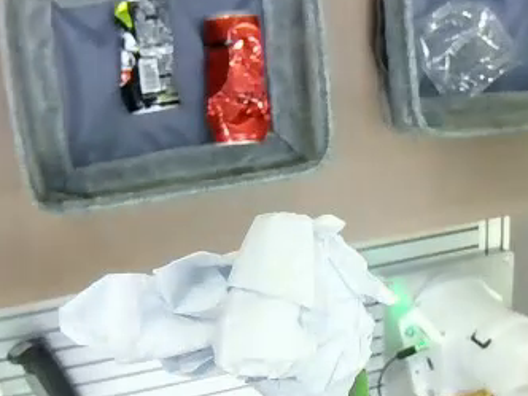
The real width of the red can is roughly 5.6 cm.
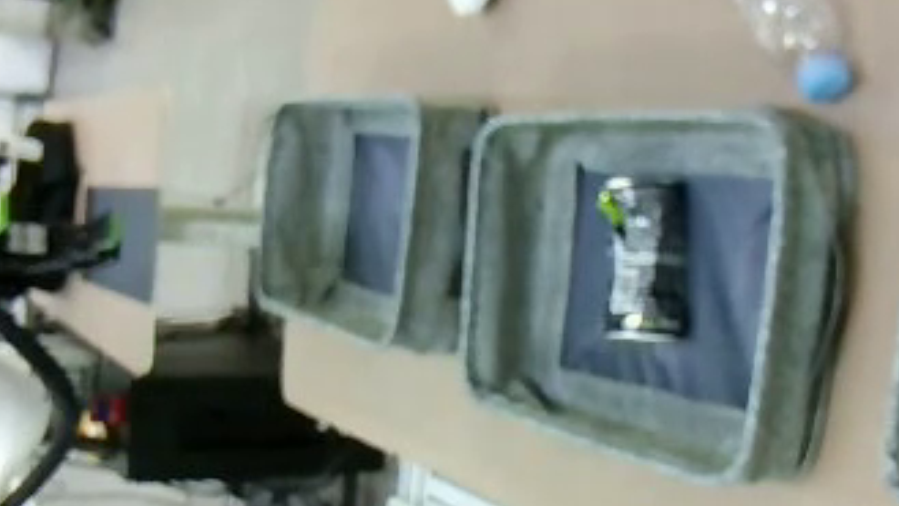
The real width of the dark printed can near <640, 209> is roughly 4.9 cm.
